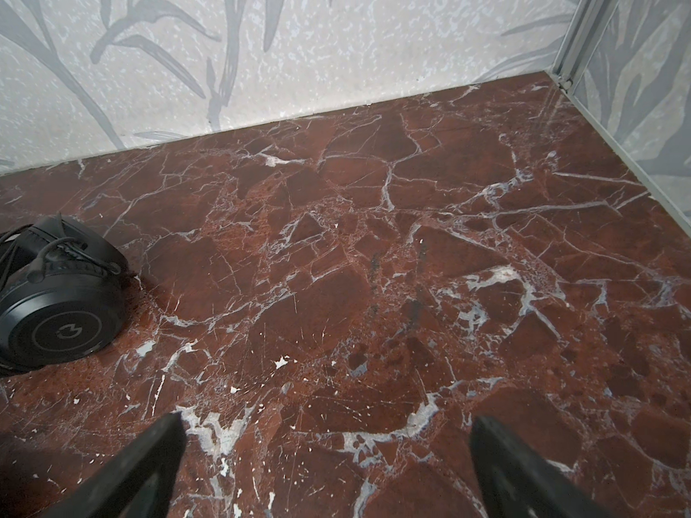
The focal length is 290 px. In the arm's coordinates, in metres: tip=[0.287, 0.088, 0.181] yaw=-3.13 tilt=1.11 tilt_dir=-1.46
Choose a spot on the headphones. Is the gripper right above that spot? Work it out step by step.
Headphones: pixel (23, 304)
Spot straight below the gripper: (362, 462)
Error right in the picture ≈ -0.284 m
Error up in the picture ≈ 0.111 m
Picture right, in the arm's axes = (cos(yaw), sin(yaw)) = (cos(-3.13), sin(-3.13)) = (-1.000, -0.012)
Picture up, in the arm's axes = (-sin(yaw), cos(yaw)) = (0.012, -1.000)
Move = error right × picture right + error up × picture up = -0.284 × (-1.000, -0.012) + 0.111 × (0.012, -1.000) = (0.285, -0.108) m
New position = tip + move = (0.287, 0.088) + (0.285, -0.108) = (0.572, -0.020) m
Length of the move = √(0.285² + (-0.108)²) = 0.305 m
Lined up (within 0.02 m)? 0.305 ≥ 0.02, so no
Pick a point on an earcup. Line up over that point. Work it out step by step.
Earcup: pixel (58, 317)
Spot straight below the gripper: (362, 462)
Error right in the picture ≈ -0.272 m
Error up in the picture ≈ 0.110 m
Picture right, in the arm's axes = (cos(yaw), sin(yaw)) = (cos(-3.13), sin(-3.13)) = (-1.000, -0.012)
Picture up, in the arm's axes = (-sin(yaw), cos(yaw)) = (0.012, -1.000)
Move = error right × picture right + error up × picture up = -0.272 × (-1.000, -0.012) + 0.110 × (0.012, -1.000) = (0.273, -0.107) m
New position = tip + move = (0.287, 0.088) + (0.273, -0.107) = (0.560, -0.019) m
Length of the move = √(0.273² + (-0.107)²) = 0.293 m
Already lined up (within 0.02 m)? 0.293 ≥ 0.02, so no
